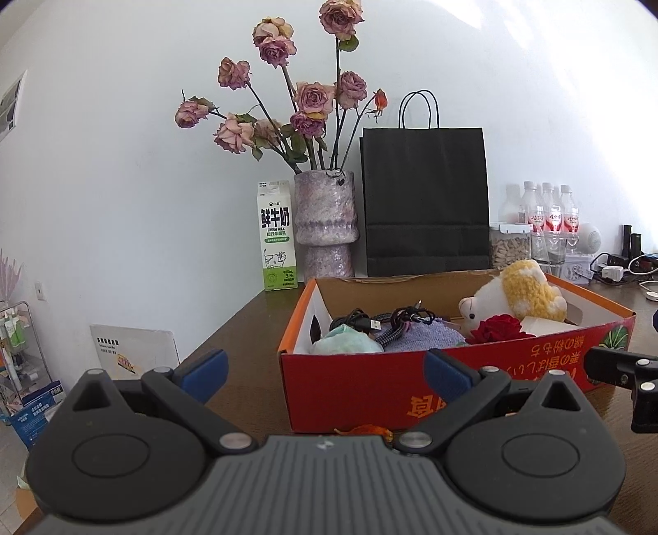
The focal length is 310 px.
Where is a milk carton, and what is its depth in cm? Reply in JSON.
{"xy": [275, 208], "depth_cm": 62.7}
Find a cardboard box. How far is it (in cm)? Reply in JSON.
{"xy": [344, 392], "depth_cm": 19.8}
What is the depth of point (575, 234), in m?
0.582
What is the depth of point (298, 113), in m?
0.474
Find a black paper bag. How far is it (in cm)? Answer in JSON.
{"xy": [426, 196], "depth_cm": 57.2}
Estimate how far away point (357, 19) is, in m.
0.356
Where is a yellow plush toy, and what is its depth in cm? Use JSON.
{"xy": [519, 292], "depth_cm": 29.0}
